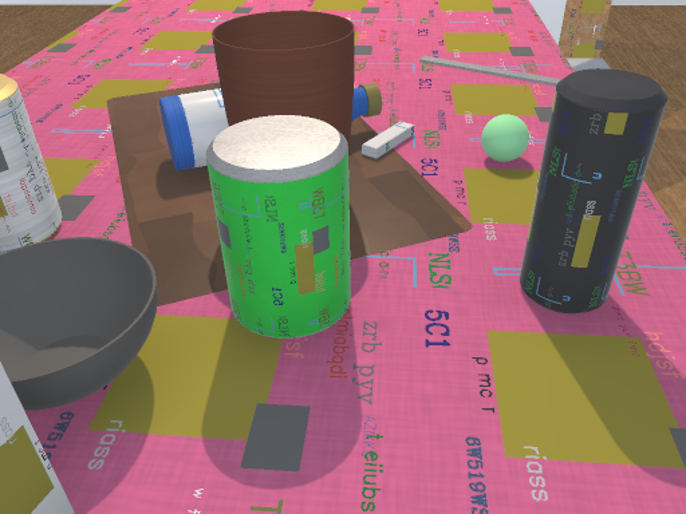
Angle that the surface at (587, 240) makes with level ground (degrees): 90
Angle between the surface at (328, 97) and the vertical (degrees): 2
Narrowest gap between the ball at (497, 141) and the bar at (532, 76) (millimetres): 181
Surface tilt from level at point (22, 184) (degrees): 90
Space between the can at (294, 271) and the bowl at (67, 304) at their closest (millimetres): 38
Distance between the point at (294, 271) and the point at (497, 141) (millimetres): 263
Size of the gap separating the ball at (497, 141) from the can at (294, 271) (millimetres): 200
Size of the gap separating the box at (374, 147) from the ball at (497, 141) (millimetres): 70
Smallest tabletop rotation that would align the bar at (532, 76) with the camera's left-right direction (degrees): 33
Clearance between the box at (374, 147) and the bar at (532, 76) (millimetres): 193
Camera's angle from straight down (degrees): 54
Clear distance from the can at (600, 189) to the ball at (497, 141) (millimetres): 137
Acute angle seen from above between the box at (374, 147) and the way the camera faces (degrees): 38
